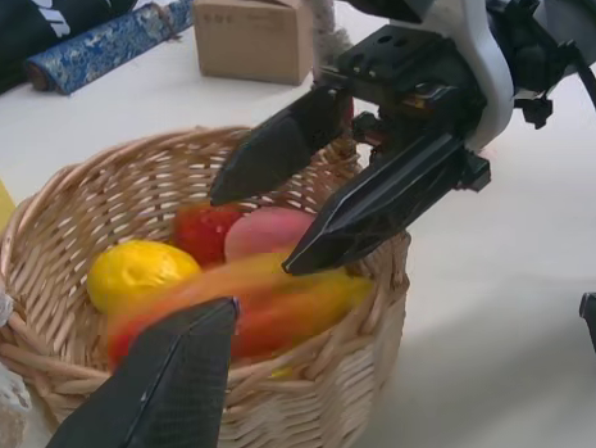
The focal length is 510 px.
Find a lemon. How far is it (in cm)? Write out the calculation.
Pixel: (140, 275)
Edges: (89, 294), (177, 248)
Apparent size = √((177 − 89)² + (294 − 248)²) = 99 px
Actual size ≈ 5.3 cm
Distance from the camera = focal length × actual size / apparent size = 510 × 5.3 / 99 = 27.3 cm
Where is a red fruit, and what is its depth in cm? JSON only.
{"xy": [208, 230], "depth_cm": 31.5}
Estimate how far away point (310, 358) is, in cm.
18.5
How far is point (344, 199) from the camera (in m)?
0.16
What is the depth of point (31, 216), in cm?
24.8
